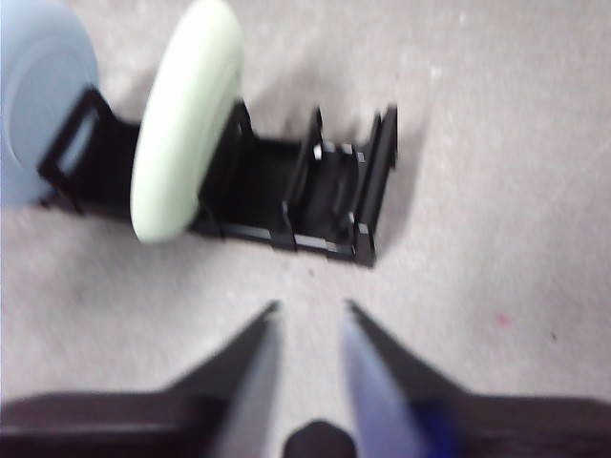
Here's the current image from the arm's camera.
closest between the surface at [157, 52] and the surface at [505, 281]	surface at [505, 281]
distance between the surface at [323, 143] and the surface at [505, 281] (cm)	20
depth reading for the surface at [459, 326] (cm)	34
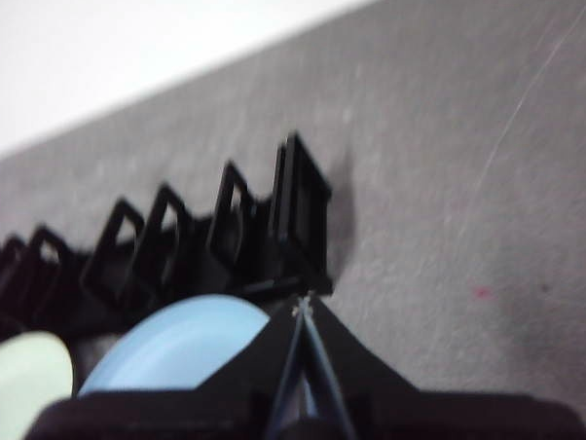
closest between the surface at [232, 190] and the surface at [276, 214]	surface at [276, 214]
distance between the surface at [276, 214] and the surface at [190, 143] (cm)	33
depth reading for the surface at [190, 143] (cm)	60
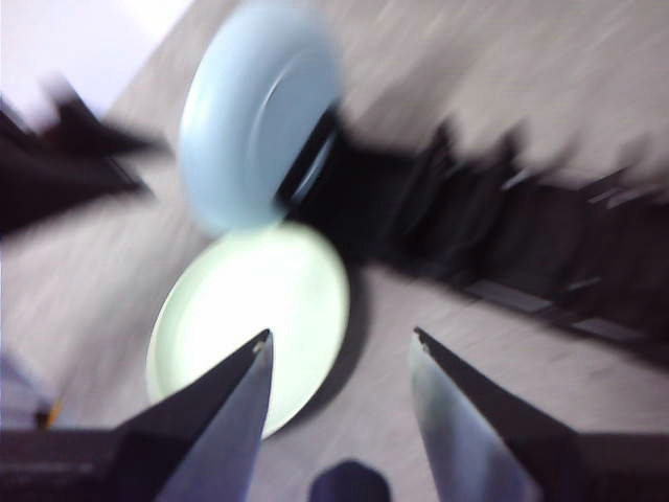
closest between the surface at [639, 220] and the surface at [304, 94]	surface at [639, 220]
distance between the surface at [358, 445] and the surface at [319, 247] (cm)	17
depth reading for the surface at [536, 140] (cm)	39
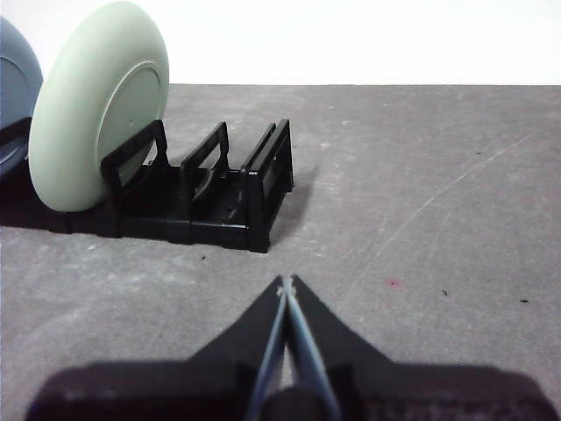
closest between the surface at [203, 78] and the surface at [458, 141]	surface at [458, 141]
distance between the surface at [209, 338] and the surface at [384, 173] (cm)	28
depth reading for the surface at [384, 173] (cm)	45
